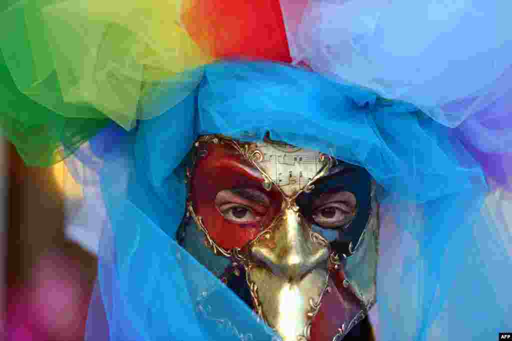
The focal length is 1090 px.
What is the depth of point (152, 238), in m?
0.730
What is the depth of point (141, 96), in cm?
73.1
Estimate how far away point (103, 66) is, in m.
0.704
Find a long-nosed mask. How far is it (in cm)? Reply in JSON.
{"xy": [285, 233], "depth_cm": 74.9}
